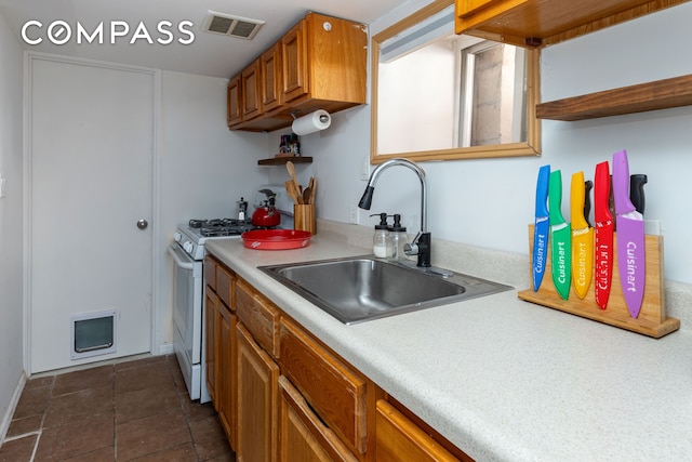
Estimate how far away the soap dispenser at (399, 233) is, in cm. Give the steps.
Edge pixels: (397, 213), (398, 259)
Physical span ≈ 18.1 cm
Span in the image = √((398 − 397)² + (259 − 213)²) = 46 px
Focal length ≈ 420 px
Distance from the camera = focal length × physical span / span in the image = 420 × 18.1 / 46 = 165.3 cm
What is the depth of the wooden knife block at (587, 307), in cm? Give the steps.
Edge pixels: (517, 297), (664, 280)
Physical span ≈ 30.8 cm
Span in the image = √((664 − 517)² + (297 − 280)²) = 148 px
Distance from the camera = focal length × physical span / span in the image = 420 × 30.8 / 148 = 87.4 cm
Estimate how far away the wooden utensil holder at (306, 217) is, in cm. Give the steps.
Edge pixels: (312, 204), (312, 234)
Physical span ≈ 17.3 cm
Span in the image = 234 − 204 = 30 px
Distance from the camera = focal length × physical span / span in the image = 420 × 17.3 / 30 = 242.2 cm
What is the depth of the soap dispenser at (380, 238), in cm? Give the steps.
Edge pixels: (378, 213), (381, 258)
Physical span ≈ 17.8 cm
Span in the image = √((381 − 378)² + (258 − 213)²) = 45 px
Distance from the camera = focal length × physical span / span in the image = 420 × 17.8 / 45 = 166.1 cm
